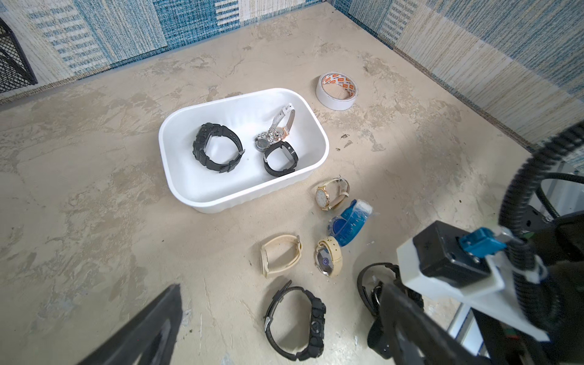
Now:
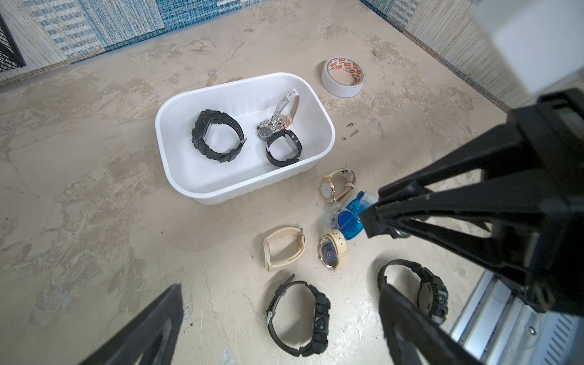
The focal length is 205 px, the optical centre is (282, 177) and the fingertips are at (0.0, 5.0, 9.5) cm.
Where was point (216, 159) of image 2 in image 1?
[215, 170]
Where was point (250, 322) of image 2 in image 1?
[248, 328]
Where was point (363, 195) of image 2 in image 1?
[356, 203]
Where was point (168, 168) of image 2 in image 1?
[170, 179]
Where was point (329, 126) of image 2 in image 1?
[323, 138]
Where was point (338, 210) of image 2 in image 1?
[333, 218]
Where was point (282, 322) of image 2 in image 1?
[279, 328]
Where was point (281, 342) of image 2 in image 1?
[279, 348]
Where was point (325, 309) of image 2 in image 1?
[320, 314]
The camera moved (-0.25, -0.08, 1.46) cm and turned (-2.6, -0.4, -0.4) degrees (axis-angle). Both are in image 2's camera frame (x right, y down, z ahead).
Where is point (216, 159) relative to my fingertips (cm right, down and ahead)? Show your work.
Same point in image 1: (215, 170)
Lens distortion: small
Without the rotation = (215, 170) rotated by (2.6, 0.4, 0.4) degrees = (216, 160)
Parallax in y = 160 - 159 = 1 px, too small to triangulate
Depth ≈ 32.1 cm
Right of the camera ≈ -10.4 cm
Down from the camera ≈ -2.5 cm
From the fingertips = (right, down, depth) - fingertips = (-10.4, -2.5, 32.1) - (0.0, 5.0, 9.5) = (-10.4, -7.5, 22.6) cm
Between the fingers? no
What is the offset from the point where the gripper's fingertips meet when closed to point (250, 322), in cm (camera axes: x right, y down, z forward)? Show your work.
Same point in image 1: (248, 328)
Lens distortion: small
Without the rotation = (248, 328) rotated by (2.6, 0.4, 0.4) degrees = (250, 314)
Parallax in y = 314 - 322 = -8 px, too small to triangulate
Depth ≈ 25.3 cm
Right of the camera ≈ -3.9 cm
Down from the camera ≈ 16.9 cm
From the fingertips = (right, down, depth) - fingertips = (-3.9, 16.9, 25.3) - (0.0, 5.0, 9.5) = (-3.9, 11.9, 15.8) cm
Between the fingers? no
